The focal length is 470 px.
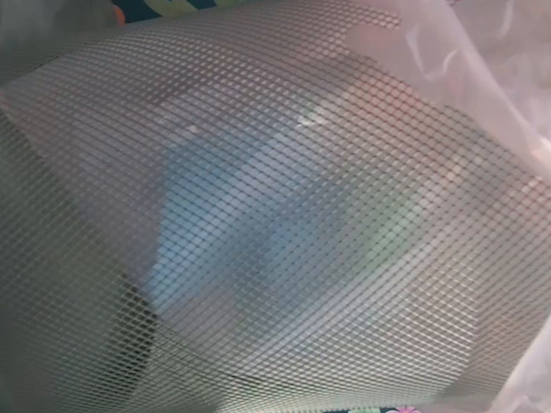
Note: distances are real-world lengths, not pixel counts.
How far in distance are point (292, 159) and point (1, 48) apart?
0.194 m

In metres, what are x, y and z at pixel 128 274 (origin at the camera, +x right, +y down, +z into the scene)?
(-0.064, 0.029, 0.221)

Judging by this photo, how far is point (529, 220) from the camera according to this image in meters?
0.160

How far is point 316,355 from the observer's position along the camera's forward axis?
21.1 centimetres

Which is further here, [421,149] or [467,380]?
[467,380]

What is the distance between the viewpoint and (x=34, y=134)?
0.226 meters

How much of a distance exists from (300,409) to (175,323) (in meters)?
0.083

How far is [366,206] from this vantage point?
18.4 cm

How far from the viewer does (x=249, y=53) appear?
21.0 centimetres

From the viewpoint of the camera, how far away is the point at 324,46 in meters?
0.197

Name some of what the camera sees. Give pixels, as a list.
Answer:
- mesh bin [240,230]

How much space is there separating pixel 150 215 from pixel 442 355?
14.0 centimetres

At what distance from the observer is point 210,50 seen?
0.217m

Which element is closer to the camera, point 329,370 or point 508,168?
point 508,168

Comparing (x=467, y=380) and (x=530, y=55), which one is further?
(x=467, y=380)

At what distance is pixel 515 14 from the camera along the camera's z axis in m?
0.166

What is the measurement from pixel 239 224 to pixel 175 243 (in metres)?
0.031

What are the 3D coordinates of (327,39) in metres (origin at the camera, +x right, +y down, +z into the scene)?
(0.023, -0.066, 0.198)
